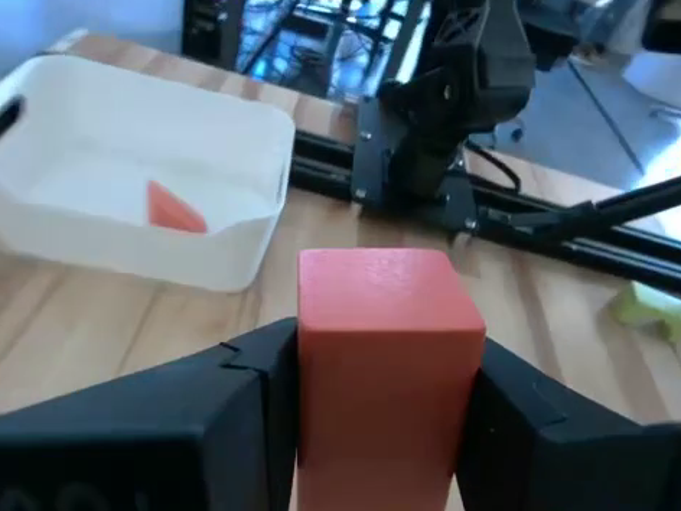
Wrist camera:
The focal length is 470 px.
So is the point at <336, 186> further from the camera than 900 millimeters, would you say?
Answer:
no
Between the point at <621, 137> and the point at <427, 91>, which is nearer the lens?
Answer:
point at <427, 91>
Estimate the distance between the camera and the point at <595, 80>. Give it in mm. Leave out the unit.
Answer:
3784
